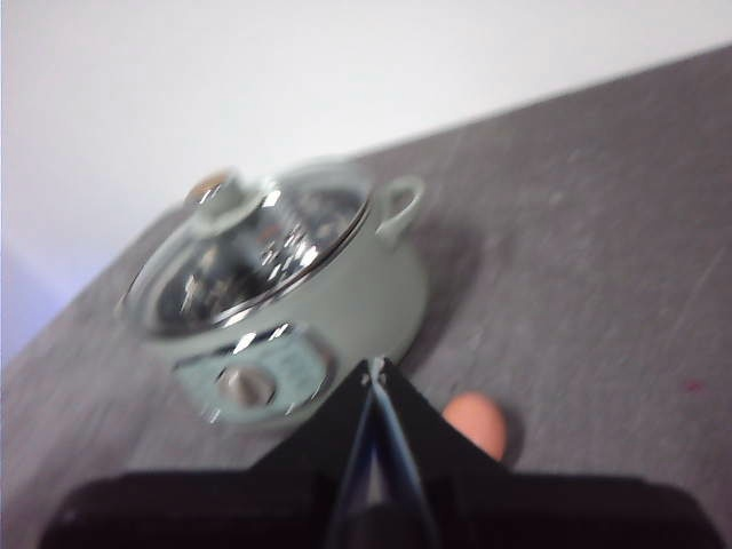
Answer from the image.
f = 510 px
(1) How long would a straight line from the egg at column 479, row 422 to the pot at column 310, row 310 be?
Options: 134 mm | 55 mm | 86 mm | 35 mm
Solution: 134 mm
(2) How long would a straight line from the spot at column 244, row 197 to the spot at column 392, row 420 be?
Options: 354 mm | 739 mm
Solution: 354 mm
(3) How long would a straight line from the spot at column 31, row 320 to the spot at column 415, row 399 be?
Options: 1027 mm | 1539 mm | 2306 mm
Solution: 1539 mm
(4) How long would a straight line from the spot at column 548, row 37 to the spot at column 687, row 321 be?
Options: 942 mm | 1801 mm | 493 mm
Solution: 493 mm
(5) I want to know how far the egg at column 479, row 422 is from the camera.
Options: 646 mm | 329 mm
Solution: 329 mm
